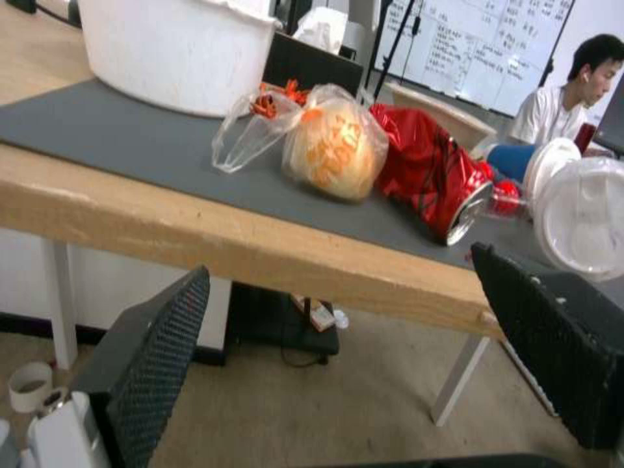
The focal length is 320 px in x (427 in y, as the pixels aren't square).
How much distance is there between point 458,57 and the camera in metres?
2.45

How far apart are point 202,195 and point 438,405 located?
1.16 m

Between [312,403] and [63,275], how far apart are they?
0.76 m

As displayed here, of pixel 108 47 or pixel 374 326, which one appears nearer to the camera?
pixel 108 47

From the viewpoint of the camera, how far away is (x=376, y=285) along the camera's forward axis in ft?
0.65

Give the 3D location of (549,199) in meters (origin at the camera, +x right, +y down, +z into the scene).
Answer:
(0.222, -0.028, 0.292)

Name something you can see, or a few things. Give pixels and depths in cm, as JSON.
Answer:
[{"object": "written-on whiteboard", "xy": [485, 54], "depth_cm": 247.1}]

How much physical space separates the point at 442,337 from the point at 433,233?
1.42 meters

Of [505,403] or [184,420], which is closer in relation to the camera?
[184,420]

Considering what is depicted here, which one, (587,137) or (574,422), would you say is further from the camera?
(587,137)

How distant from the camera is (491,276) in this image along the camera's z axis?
4.08 inches

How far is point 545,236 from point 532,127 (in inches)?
71.25

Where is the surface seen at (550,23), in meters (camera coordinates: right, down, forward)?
(1.861, -1.263, 2.435)

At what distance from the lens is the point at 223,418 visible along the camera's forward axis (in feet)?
3.01

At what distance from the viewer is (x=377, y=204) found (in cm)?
28.5

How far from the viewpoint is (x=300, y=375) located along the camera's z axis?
1.11m

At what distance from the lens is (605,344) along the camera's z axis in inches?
2.63

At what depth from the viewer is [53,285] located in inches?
30.83
